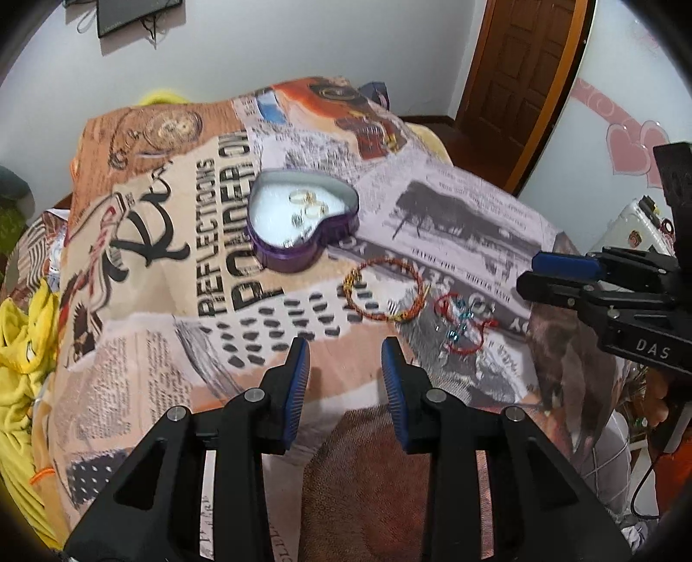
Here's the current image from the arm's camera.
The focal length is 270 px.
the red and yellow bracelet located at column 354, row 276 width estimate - 0.064 m
